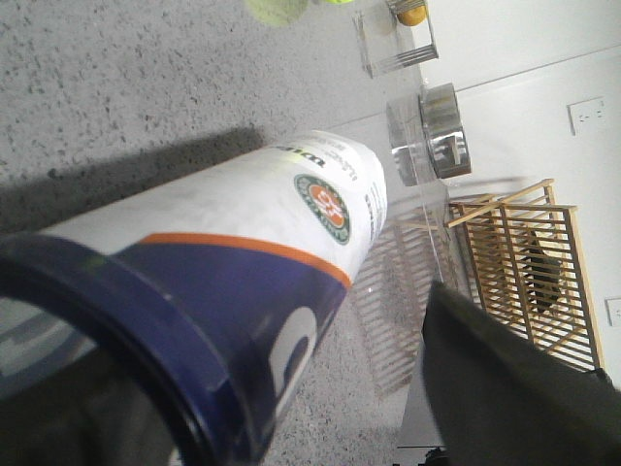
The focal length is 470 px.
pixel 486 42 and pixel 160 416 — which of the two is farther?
pixel 486 42

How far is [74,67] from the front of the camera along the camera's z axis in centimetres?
16.7

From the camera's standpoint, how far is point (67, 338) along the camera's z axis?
116mm

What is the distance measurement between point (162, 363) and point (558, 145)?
139.5cm

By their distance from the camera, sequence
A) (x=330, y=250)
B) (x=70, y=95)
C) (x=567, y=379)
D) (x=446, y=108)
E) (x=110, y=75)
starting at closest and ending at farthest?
(x=567, y=379) → (x=330, y=250) → (x=70, y=95) → (x=110, y=75) → (x=446, y=108)

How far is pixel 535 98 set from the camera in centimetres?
127.2

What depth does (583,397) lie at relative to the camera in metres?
0.069

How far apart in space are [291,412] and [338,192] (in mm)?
154

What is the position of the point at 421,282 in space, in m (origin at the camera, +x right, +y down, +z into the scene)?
(0.167, 0.108, 0.722)

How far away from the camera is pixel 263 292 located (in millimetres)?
101

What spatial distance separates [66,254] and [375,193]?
14.4cm

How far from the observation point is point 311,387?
0.293 meters

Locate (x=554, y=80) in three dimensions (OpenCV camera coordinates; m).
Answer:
(0.632, -0.341, 1.247)

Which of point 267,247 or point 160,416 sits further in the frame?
point 267,247

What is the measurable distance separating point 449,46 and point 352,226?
4.232 feet

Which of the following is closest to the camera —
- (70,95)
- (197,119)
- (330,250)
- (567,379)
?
(567,379)

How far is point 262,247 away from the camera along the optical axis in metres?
0.109

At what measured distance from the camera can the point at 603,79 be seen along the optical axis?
121.2cm

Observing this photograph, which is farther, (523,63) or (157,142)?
(523,63)

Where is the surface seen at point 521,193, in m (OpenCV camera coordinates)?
(0.544, -0.046, 1.238)

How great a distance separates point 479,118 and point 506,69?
0.463 feet

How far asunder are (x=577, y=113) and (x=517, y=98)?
0.497 ft

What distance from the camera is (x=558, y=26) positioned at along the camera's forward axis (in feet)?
3.987
